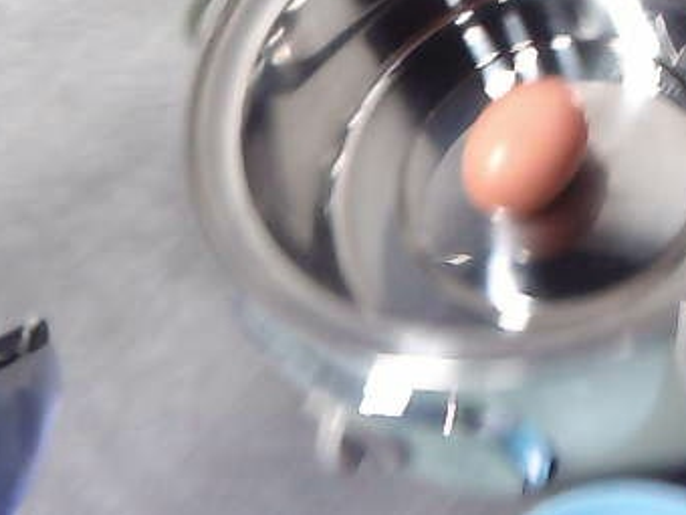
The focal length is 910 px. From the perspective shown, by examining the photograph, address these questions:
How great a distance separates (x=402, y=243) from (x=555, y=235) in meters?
0.07

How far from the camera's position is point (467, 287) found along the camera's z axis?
0.38 m

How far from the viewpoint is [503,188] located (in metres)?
0.34

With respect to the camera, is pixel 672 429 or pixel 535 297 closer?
pixel 672 429

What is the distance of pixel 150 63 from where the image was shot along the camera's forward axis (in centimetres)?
56.9

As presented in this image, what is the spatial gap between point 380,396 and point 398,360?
0.02m

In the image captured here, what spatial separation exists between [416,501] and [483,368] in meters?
0.15

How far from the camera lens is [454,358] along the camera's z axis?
0.840 feet

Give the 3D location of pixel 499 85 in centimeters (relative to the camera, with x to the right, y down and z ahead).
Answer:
(6.9, -7.6, 39.4)

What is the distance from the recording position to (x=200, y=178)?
325 millimetres

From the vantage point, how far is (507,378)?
0.25 m

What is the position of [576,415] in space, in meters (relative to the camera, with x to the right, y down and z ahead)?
(0.067, 0.045, 0.264)

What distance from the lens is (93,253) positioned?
518 millimetres

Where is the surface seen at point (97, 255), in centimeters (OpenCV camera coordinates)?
(-13.6, -0.2, 51.6)

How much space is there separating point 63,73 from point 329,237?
312 millimetres

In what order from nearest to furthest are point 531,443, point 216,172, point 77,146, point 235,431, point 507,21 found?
1. point 531,443
2. point 216,172
3. point 507,21
4. point 235,431
5. point 77,146

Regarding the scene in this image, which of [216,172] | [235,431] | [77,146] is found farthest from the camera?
[77,146]

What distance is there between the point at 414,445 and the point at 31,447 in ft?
0.61

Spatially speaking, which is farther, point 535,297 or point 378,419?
point 535,297

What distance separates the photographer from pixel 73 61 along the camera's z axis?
1.970 ft

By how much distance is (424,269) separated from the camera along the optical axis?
38.6cm

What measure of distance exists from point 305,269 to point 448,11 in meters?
0.14

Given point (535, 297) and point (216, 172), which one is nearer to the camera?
point (216, 172)
